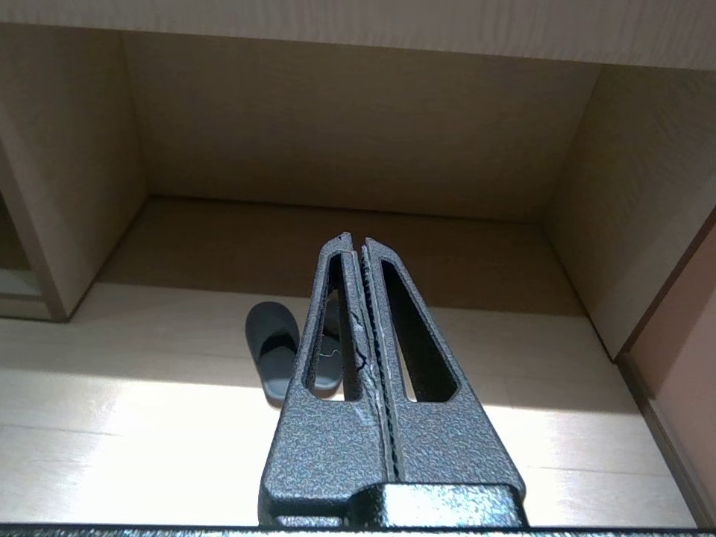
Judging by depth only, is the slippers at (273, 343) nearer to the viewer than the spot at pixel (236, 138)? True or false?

True.

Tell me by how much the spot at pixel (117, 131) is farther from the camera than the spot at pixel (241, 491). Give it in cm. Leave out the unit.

36.8

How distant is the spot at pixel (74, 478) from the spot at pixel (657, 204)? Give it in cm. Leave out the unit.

113.4

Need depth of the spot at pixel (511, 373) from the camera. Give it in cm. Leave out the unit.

99.9

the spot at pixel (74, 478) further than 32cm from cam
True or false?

True.

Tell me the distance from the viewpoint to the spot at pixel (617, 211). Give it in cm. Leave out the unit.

105.5

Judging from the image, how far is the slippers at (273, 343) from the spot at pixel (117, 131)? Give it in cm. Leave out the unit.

66.2

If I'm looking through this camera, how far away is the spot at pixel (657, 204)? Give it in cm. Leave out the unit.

93.7

